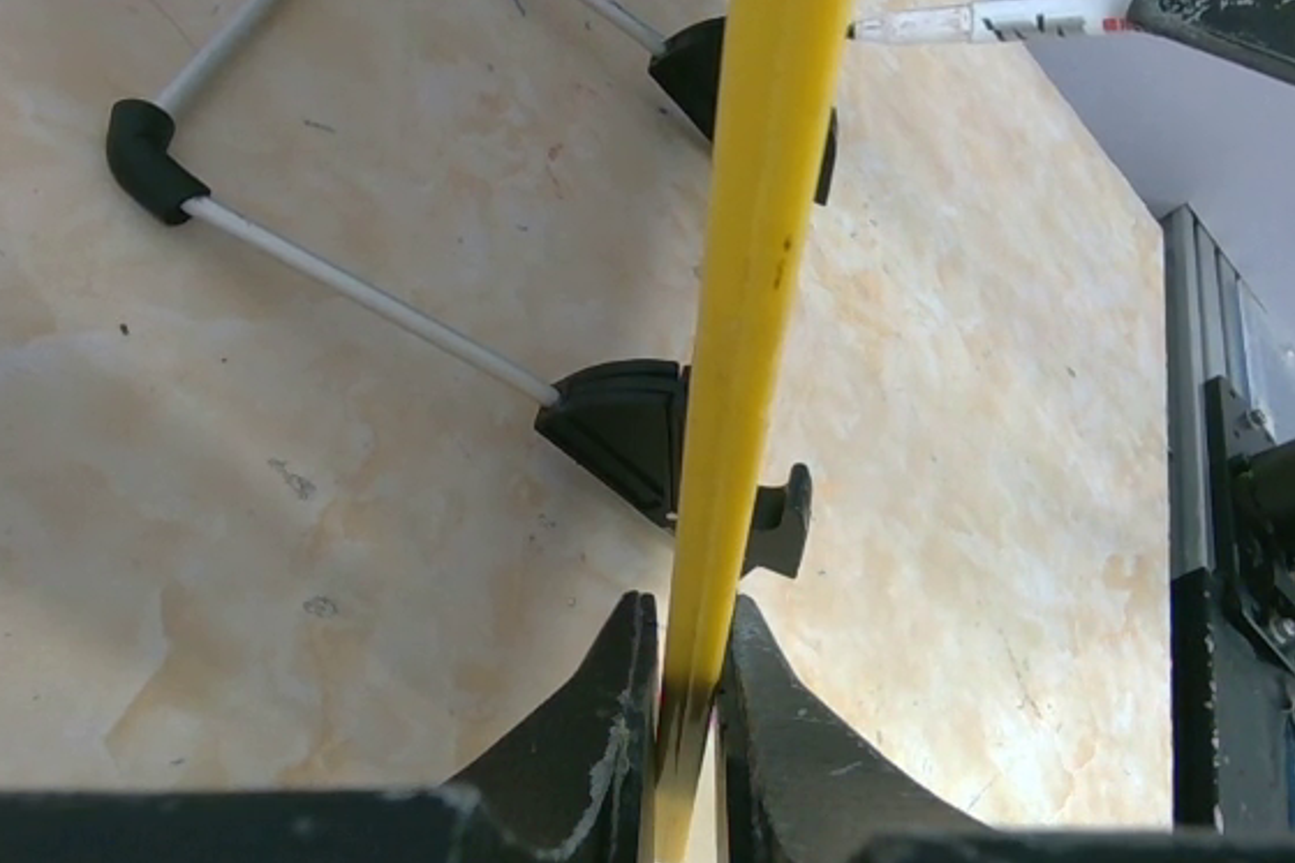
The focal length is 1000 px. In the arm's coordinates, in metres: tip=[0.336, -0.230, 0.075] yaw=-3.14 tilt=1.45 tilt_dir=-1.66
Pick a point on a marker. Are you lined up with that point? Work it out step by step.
Marker: pixel (1055, 17)
Spot straight below the gripper: (487, 736)
Gap right in the picture: about 0.079 m
Gap up in the picture: about 0.166 m
Picture right, in the arm's axes = (cos(yaw), sin(yaw)) = (cos(-3.14), sin(-3.14)) = (-1.000, -0.002)
Picture up, in the arm's axes = (-sin(yaw), cos(yaw)) = (0.002, -1.000)
Move = gap right * picture right + gap up * picture up = 0.079 * (-1.000, -0.002) + 0.166 * (0.002, -1.000) = (-0.079, -0.166) m
Goal = tip + move = (0.336, -0.230) + (-0.079, -0.166) = (0.257, -0.396) m
Length of the move = sqrt((-0.079)^2 + (-0.166)^2) = 0.184 m
Lined up (within 0.02 m)? 0.184 >= 0.02, so no
